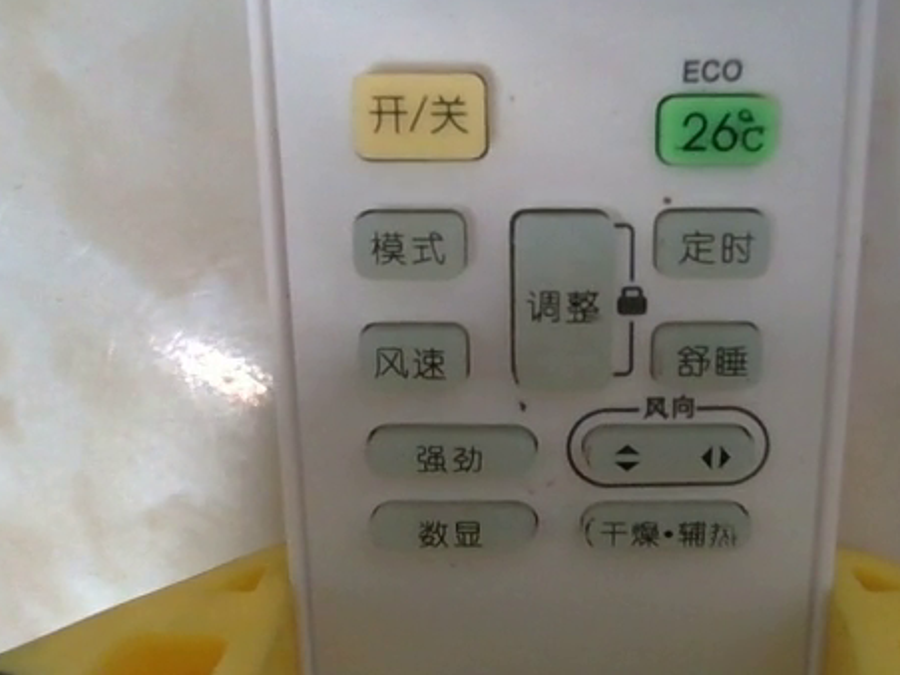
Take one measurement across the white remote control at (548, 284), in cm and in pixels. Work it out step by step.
Real size ≈ 5.4 cm
Opposite edges: (273, 284), (855, 284)
Size in the image = 855 - 273 = 582 px
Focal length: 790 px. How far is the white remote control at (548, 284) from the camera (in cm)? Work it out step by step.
Depth = focal length × real size / size in the image = 790 × 5.4 / 582 = 7.3 cm
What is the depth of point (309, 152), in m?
0.069
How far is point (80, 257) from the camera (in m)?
0.090
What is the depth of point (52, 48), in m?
0.085
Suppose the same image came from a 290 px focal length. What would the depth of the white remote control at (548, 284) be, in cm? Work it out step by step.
Depth = focal length × real size / size in the image = 290 × 5.4 / 582 = 2.7 cm
